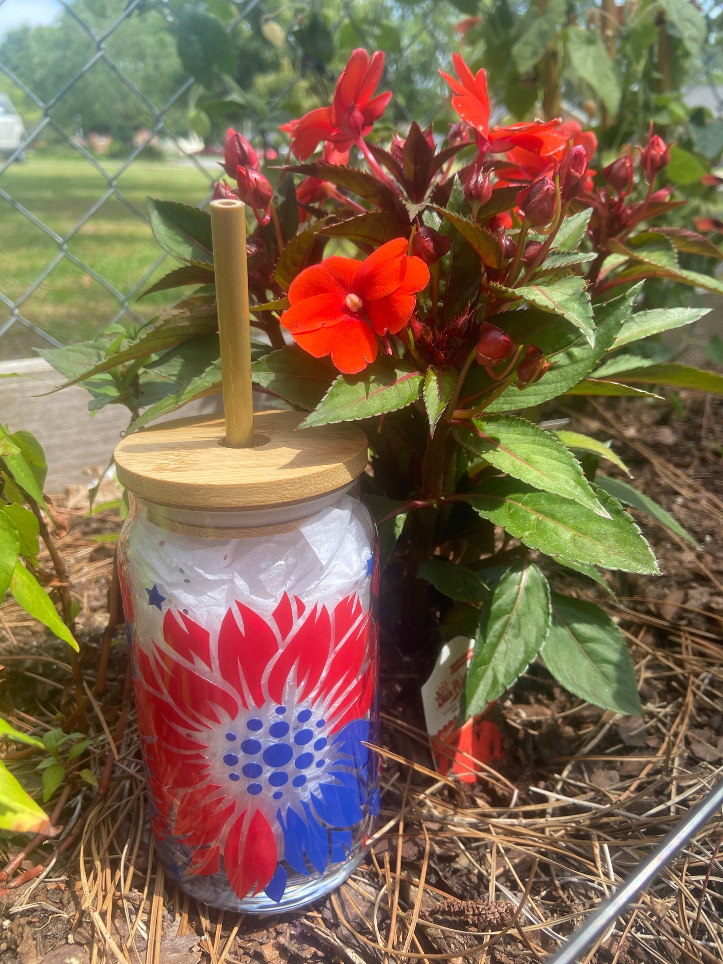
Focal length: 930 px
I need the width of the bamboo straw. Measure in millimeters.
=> 8 millimetres.
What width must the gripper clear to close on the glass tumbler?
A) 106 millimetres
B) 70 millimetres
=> B
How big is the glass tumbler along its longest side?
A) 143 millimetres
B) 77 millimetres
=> A
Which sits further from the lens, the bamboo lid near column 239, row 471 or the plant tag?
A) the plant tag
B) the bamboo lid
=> A
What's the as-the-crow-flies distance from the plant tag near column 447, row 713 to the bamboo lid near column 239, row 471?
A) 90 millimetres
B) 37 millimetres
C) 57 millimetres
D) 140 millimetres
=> D
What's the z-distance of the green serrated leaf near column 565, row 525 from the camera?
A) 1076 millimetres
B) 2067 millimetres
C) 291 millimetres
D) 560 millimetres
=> C
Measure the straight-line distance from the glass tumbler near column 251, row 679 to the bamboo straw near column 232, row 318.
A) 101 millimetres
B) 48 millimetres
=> A
